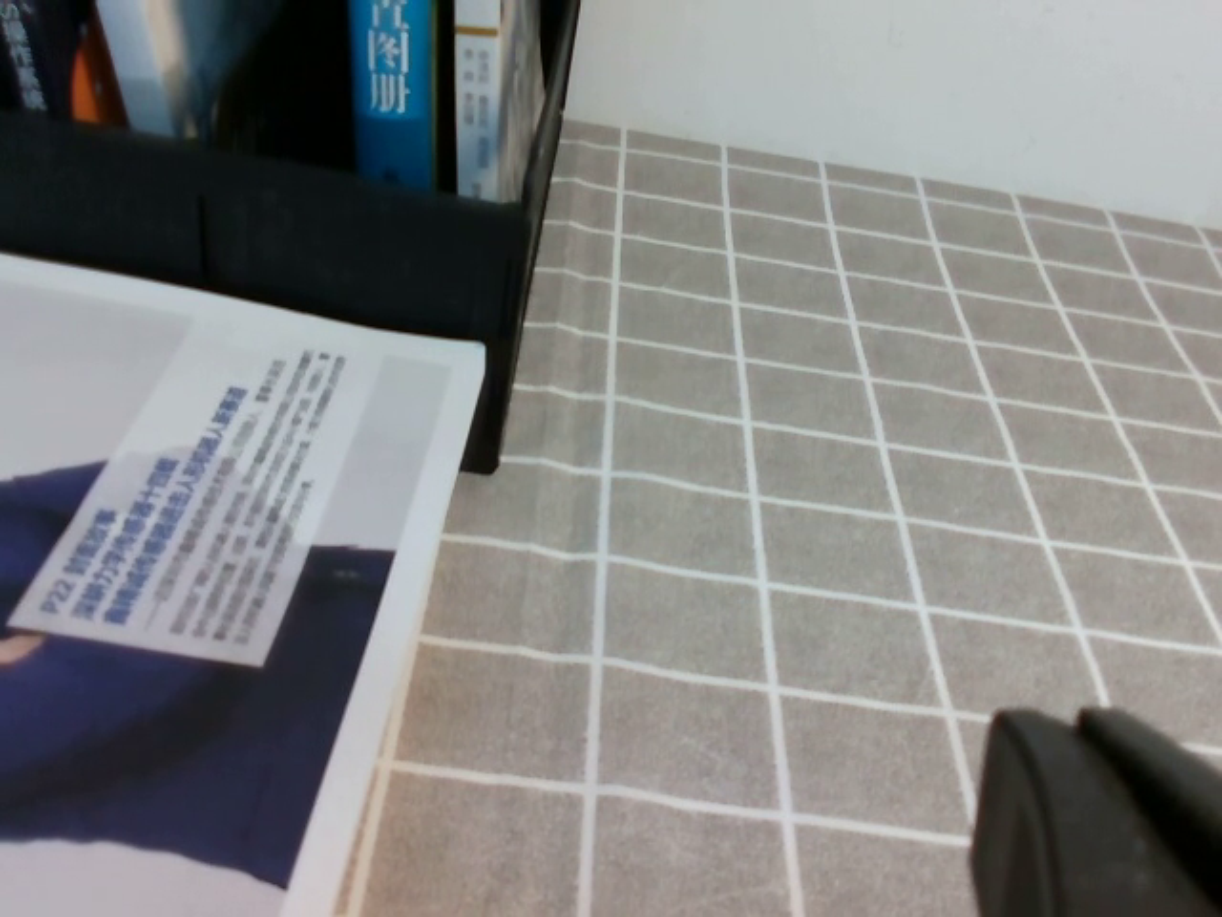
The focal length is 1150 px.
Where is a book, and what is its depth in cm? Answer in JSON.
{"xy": [392, 29], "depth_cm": 32.4}
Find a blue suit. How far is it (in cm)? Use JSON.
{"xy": [193, 759], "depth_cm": 22.1}
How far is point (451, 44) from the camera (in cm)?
33.7
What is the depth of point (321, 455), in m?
0.288
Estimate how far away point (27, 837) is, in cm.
20.4
